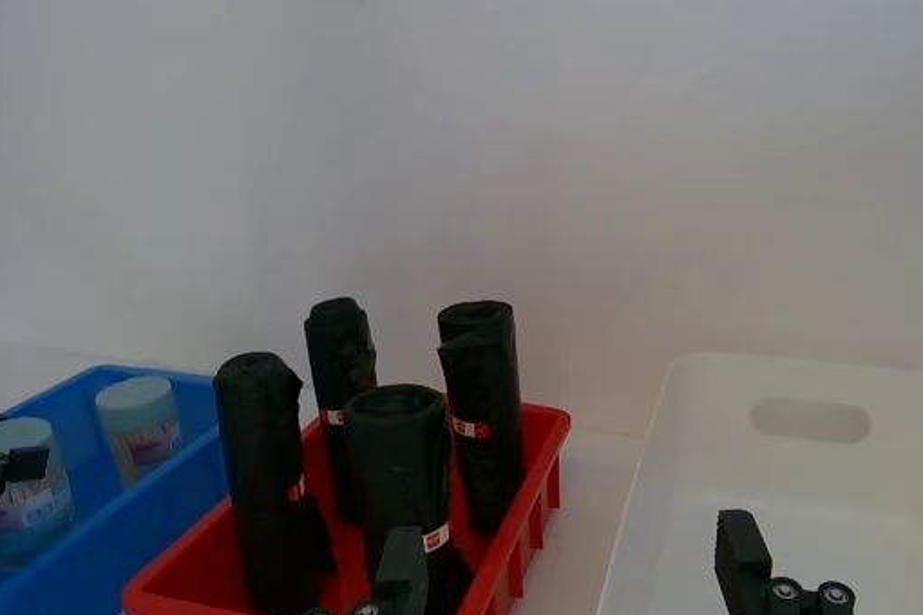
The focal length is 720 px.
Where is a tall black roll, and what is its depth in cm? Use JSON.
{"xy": [399, 422], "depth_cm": 32.2}
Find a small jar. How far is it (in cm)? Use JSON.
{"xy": [136, 407], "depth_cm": 49.9}
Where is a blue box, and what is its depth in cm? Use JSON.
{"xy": [44, 608], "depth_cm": 37.2}
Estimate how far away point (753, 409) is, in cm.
49.4
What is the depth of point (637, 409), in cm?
60.6
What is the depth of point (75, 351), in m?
0.768
